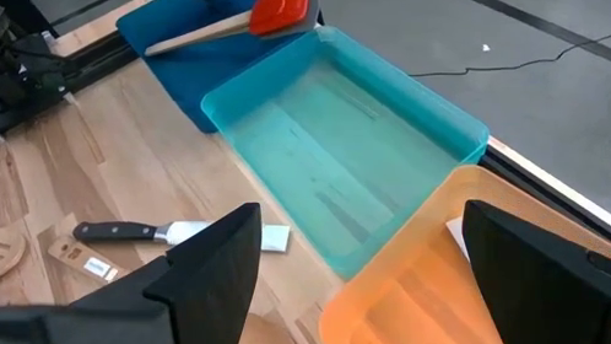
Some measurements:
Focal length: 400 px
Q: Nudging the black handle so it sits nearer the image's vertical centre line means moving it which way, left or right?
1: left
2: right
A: 2: right
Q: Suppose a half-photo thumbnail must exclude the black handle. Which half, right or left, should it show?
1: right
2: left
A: 1: right
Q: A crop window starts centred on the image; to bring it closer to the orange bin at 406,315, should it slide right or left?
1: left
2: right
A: 2: right
